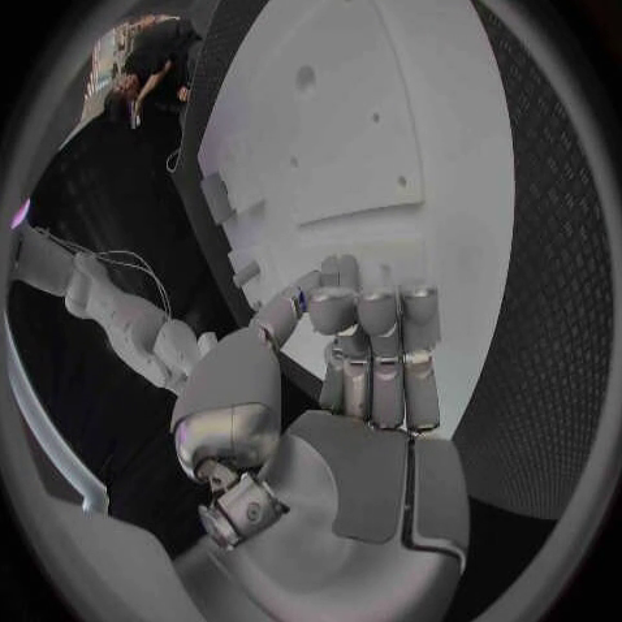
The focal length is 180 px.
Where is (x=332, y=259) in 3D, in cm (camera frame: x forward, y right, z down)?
(13.1, 1.6, -3.1)

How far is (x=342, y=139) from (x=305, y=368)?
326 millimetres

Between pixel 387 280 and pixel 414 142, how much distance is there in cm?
7.0

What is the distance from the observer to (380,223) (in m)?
0.103

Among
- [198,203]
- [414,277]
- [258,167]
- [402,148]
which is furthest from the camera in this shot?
[198,203]

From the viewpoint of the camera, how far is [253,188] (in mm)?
155

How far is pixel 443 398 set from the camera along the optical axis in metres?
0.127

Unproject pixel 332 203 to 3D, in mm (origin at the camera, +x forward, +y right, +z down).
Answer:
(112, 15, -59)

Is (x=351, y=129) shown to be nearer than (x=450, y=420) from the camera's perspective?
Yes

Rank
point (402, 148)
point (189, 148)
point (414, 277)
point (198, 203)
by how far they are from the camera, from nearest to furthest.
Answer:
1. point (402, 148)
2. point (414, 277)
3. point (189, 148)
4. point (198, 203)

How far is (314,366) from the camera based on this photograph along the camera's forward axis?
30.3cm

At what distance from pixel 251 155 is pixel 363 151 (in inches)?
4.69

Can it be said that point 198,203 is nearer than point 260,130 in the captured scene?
No

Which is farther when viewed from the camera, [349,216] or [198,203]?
[198,203]

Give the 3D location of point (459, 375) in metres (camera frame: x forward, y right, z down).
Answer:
(0.105, 0.117, 0.041)

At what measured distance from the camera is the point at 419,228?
8.6 centimetres

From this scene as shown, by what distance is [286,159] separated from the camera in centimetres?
11.8

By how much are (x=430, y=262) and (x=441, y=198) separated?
0.032m

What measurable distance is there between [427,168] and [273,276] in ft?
0.617

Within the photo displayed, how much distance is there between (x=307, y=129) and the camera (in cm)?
9.3

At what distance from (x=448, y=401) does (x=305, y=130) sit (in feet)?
0.692

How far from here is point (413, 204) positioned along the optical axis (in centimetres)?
8.3

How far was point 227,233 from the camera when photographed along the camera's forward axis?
0.288 m
